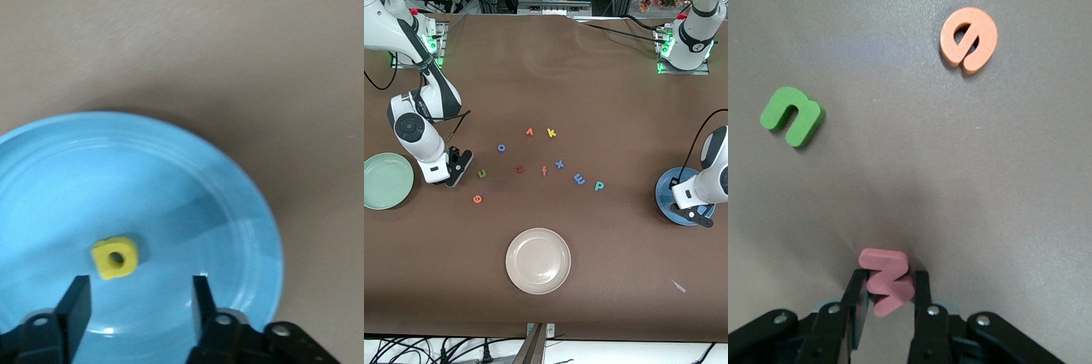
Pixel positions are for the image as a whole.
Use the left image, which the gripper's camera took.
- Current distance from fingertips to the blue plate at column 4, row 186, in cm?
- 9.2cm
